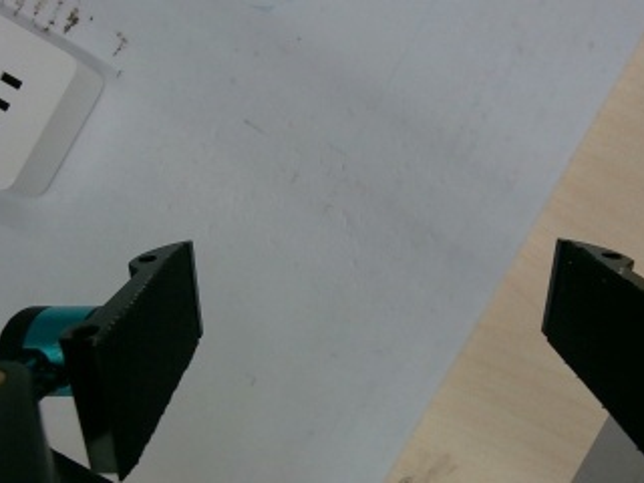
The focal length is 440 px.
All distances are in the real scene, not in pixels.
The estimated distance from the spot at pixel (314, 238) to the spot at pixel (564, 123) is seventeen centimetres.
The camera is separated from the spot at pixel (232, 385) by twenty-seven centimetres.
In the real scene, the spot at pixel (77, 125) and the spot at pixel (81, 262) are separated by eight centimetres, point to point.
